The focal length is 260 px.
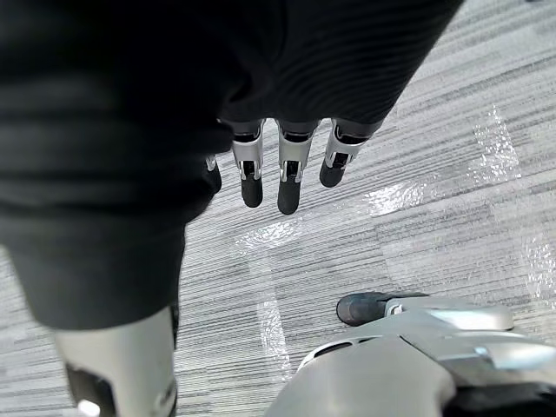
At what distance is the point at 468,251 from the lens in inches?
19.07

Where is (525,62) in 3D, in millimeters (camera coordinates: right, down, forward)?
(491, -299, 492)

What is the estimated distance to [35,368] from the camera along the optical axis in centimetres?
87.1

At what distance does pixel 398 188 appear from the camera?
1.751ft

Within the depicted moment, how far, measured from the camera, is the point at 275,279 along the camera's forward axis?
59.1cm

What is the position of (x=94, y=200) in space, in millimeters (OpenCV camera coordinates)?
(-30, -3, 45)

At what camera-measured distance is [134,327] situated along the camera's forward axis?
58 mm

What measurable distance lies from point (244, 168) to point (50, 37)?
0.132 m

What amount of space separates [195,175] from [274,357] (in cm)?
60.1

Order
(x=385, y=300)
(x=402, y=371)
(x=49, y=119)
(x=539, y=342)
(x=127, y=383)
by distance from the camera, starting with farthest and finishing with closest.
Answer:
(x=385, y=300), (x=402, y=371), (x=539, y=342), (x=127, y=383), (x=49, y=119)

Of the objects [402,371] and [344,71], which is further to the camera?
[402,371]

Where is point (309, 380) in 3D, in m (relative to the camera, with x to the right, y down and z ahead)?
(0.020, 0.082, 0.132)

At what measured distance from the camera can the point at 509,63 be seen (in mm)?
501

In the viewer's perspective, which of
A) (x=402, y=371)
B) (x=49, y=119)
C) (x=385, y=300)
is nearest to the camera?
(x=49, y=119)

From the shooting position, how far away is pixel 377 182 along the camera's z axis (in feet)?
1.797

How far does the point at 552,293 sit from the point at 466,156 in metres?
0.278

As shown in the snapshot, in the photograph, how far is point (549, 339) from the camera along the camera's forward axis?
434mm

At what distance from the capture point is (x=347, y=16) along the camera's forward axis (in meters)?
0.053

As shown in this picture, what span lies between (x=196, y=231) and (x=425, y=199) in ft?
1.748

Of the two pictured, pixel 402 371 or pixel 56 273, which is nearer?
pixel 56 273

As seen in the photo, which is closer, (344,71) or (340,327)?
(344,71)

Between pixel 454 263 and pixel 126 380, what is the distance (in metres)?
0.572

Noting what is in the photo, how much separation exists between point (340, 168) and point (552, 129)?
57.1 cm
